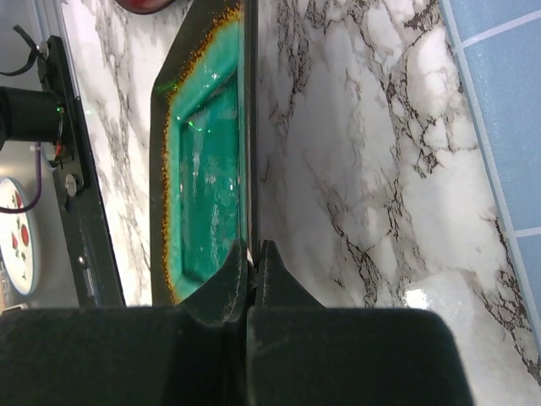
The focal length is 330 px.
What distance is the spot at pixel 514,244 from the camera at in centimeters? 13.6
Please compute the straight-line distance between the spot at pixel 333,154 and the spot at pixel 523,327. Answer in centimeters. 12.3
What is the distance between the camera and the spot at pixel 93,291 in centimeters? 43.0
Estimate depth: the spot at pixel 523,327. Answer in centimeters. 14.6
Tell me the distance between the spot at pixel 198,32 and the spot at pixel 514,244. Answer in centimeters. 19.9
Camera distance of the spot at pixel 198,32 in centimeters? 20.0
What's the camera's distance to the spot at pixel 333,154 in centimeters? 19.4
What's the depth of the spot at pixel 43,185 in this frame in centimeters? 50.3
